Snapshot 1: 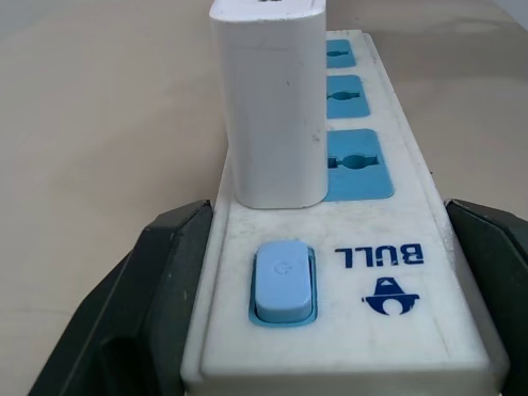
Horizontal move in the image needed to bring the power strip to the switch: left.
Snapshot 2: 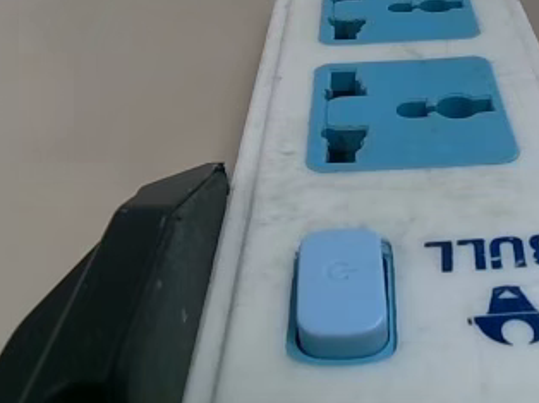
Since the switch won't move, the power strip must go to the left in the image to meet it.
